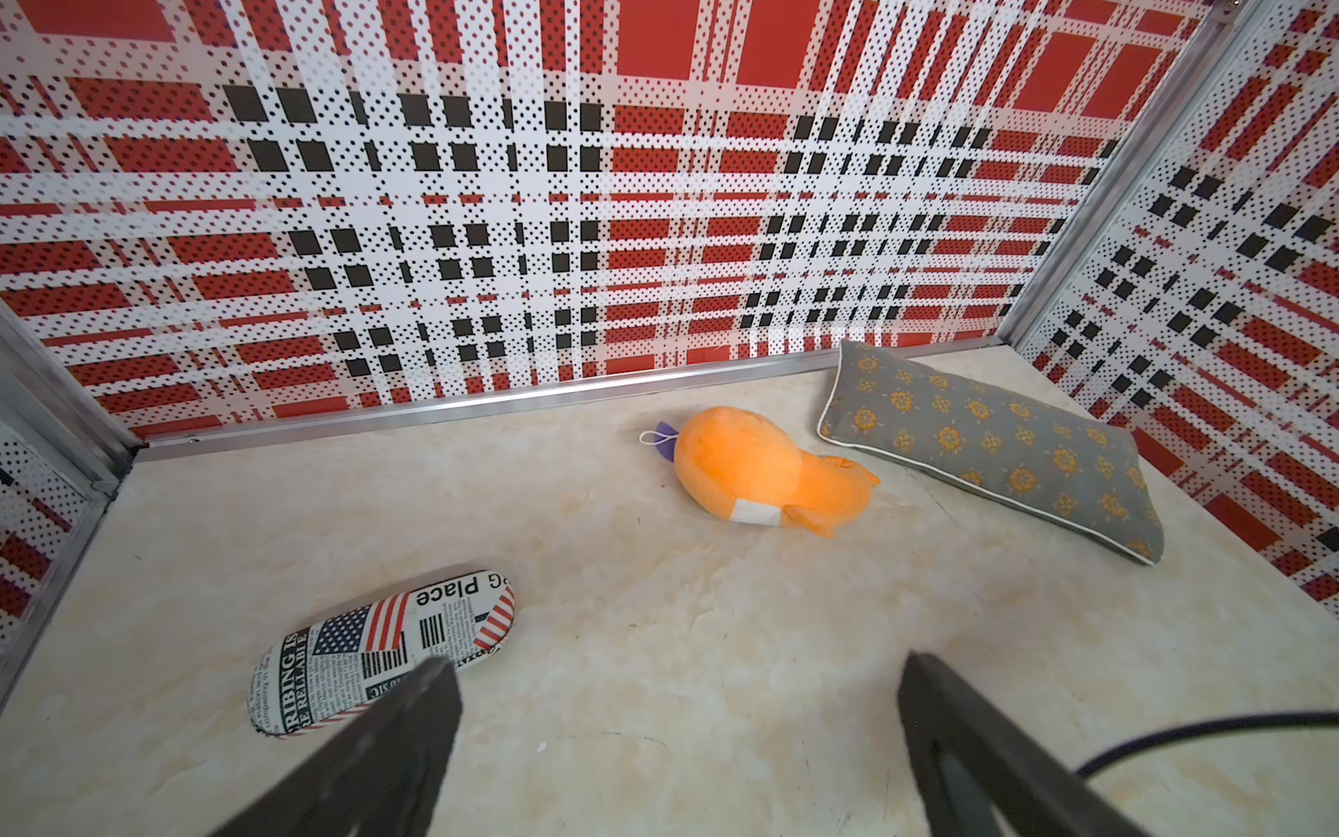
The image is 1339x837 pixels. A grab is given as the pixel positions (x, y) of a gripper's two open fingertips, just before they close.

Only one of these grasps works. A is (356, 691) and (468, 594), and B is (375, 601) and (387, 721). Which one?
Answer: B

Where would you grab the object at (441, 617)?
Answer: [[407, 585], [427, 700]]

